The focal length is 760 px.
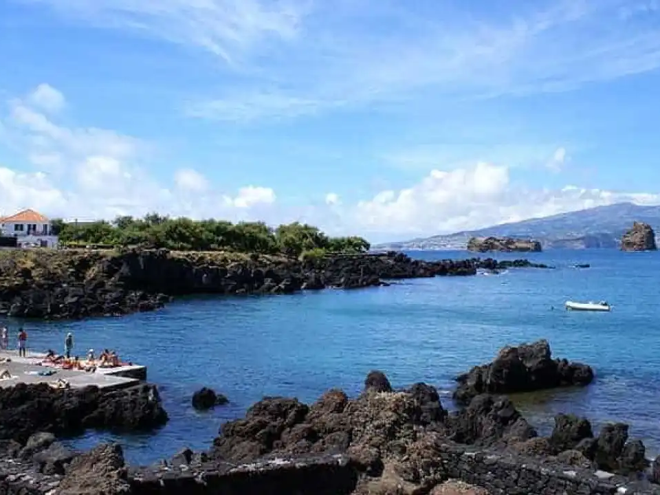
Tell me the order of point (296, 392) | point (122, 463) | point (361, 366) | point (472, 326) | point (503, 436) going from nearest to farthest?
point (122, 463)
point (503, 436)
point (296, 392)
point (361, 366)
point (472, 326)

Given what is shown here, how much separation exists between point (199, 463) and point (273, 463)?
1431 mm

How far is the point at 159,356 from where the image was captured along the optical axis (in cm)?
4710

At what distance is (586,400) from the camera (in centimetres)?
3680

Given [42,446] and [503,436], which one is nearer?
[42,446]

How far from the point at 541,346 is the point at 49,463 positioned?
30.6 meters

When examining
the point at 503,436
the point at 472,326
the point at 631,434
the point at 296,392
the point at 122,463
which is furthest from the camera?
the point at 472,326

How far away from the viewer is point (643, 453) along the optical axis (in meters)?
24.4

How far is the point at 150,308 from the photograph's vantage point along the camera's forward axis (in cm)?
7702

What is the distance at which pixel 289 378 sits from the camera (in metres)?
41.3

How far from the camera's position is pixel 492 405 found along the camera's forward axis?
28556 millimetres

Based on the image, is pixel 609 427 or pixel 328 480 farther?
pixel 609 427

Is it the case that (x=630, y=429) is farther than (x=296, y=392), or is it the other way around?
(x=296, y=392)

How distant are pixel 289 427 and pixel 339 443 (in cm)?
490

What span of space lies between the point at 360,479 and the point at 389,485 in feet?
2.75

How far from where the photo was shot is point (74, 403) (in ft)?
93.3

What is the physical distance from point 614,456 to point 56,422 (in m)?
19.2

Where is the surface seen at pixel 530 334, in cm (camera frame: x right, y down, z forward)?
(1694, 736, 6423)

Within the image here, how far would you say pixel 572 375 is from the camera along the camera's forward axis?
1615 inches

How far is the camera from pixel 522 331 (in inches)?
2610

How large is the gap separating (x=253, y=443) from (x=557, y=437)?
36.0 ft

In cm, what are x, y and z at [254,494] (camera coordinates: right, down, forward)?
(-145, 476, 1465)

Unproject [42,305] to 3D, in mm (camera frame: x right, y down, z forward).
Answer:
(-26094, 5276, 68961)
